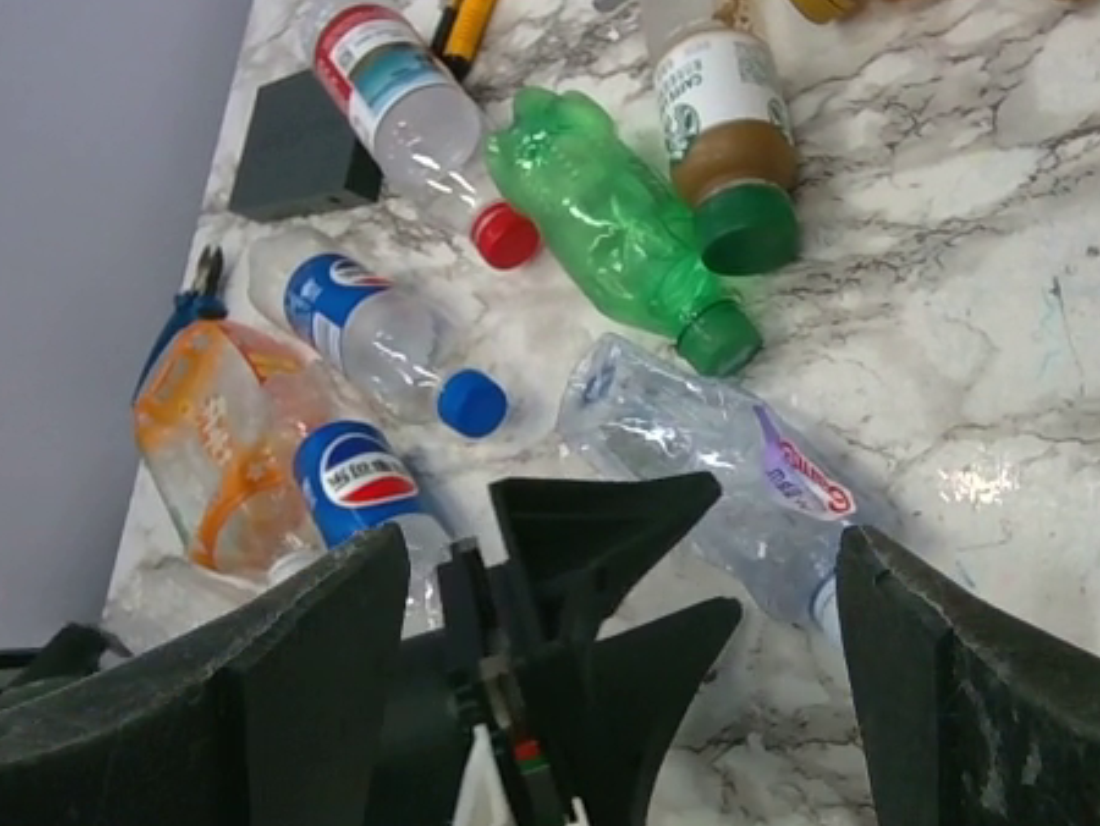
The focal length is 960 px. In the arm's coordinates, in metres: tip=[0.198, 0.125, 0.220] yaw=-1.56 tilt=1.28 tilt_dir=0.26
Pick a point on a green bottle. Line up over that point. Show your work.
Green bottle: at (612, 218)
Spot straight below the gripper: (1057, 636)
Offset right in the picture ≈ -0.138 m
Offset up in the picture ≈ 0.178 m
Picture right, in the arm's axes = (cos(yaw), sin(yaw)) = (cos(-1.56), sin(-1.56)) = (0.011, -1.000)
Picture up, in the arm's axes = (-sin(yaw), cos(yaw)) = (1.000, 0.011)
Move = offset right · picture right + offset up · picture up = -0.138 · (0.011, -1.000) + 0.178 · (1.000, 0.011) = (0.176, 0.140) m
New position = tip + move = (0.198, 0.125) + (0.176, 0.140) = (0.374, 0.265) m
Length of the move = √(0.176² + 0.140²) = 0.225 m
Lined up before the move (within 0.02 m)? 0.225 ≥ 0.02, so no
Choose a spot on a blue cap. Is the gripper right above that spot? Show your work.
Blue cap: at (470, 402)
Spot straight below the gripper: (1057, 636)
Offset right in the picture ≈ -0.240 m
Offset up in the picture ≈ 0.124 m
Picture right, in the arm's axes = (cos(yaw), sin(yaw)) = (cos(-1.56), sin(-1.56)) = (0.011, -1.000)
Picture up, in the arm's axes = (-sin(yaw), cos(yaw)) = (1.000, 0.011)
Move = offset right · picture right + offset up · picture up = -0.240 · (0.011, -1.000) + 0.124 · (1.000, 0.011) = (0.121, 0.241) m
New position = tip + move = (0.198, 0.125) + (0.121, 0.241) = (0.319, 0.366) m
Length of the move = √(0.121² + 0.241²) = 0.270 m
Lined up (within 0.02 m)? 0.270 ≥ 0.02, so no
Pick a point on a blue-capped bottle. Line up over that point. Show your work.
Blue-capped bottle: at (372, 328)
Spot straight below the gripper: (1057, 636)
Offset right in the picture ≈ -0.300 m
Offset up in the picture ≈ 0.173 m
Picture right, in the arm's axes = (cos(yaw), sin(yaw)) = (cos(-1.56), sin(-1.56)) = (0.011, -1.000)
Picture up, in the arm's axes = (-sin(yaw), cos(yaw)) = (1.000, 0.011)
Move = offset right · picture right + offset up · picture up = -0.300 · (0.011, -1.000) + 0.173 · (1.000, 0.011) = (0.170, 0.302) m
New position = tip + move = (0.198, 0.125) + (0.170, 0.302) = (0.368, 0.427) m
Length of the move = √(0.170² + 0.302²) = 0.347 m
Lined up before the move (within 0.02 m)? 0.347 ≥ 0.02, so no
